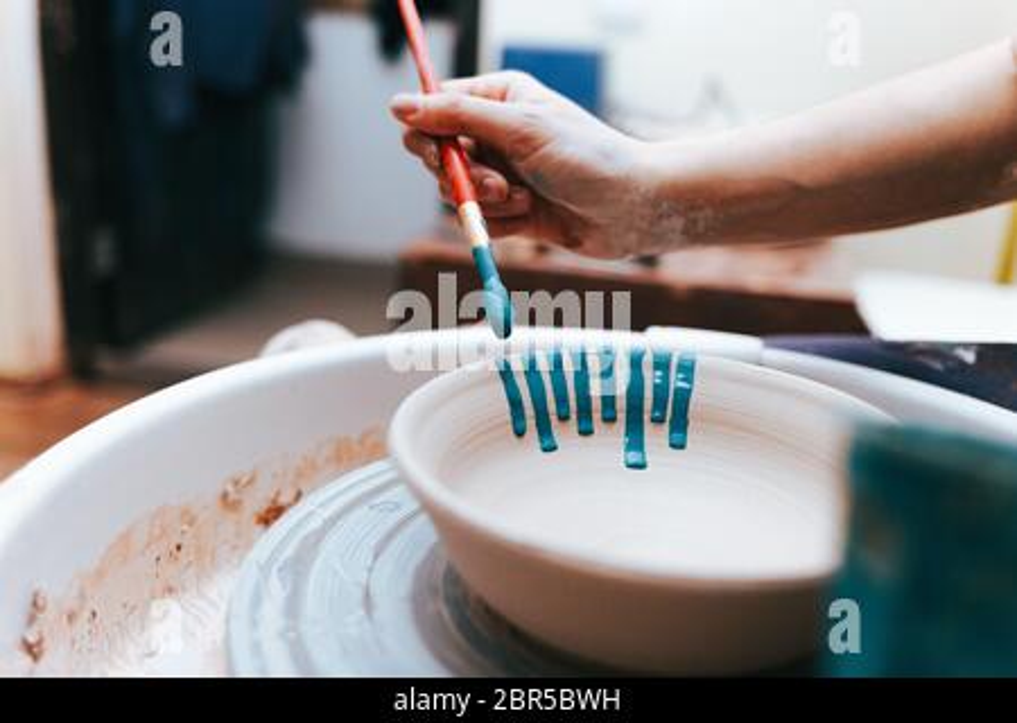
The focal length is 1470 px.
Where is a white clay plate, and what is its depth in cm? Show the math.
Position in the image: (652, 525)
Opposite edges: (403, 475), (837, 538)
Apparent size = sqrt((837 - 403)^2 + (538 - 475)^2) = 439 px
Real size ≈ 19.8 cm
Distance = focal length * real size / apparent size = 1470 * 19.8 / 439 = 66.3 cm
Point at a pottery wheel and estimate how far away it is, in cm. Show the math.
Position in the image: (369, 597)
Opposite edges: (247, 565), (586, 669)
Apparent size = sqrt((586 - 247)^2 + (669 - 565)^2) = 355 px
Real size ≈ 16.1 cm
Distance = focal length * real size / apparent size = 1470 * 16.1 / 355 = 66.7 cm
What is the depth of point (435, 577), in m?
0.686
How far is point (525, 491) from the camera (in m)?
0.691
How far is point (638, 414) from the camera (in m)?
0.717
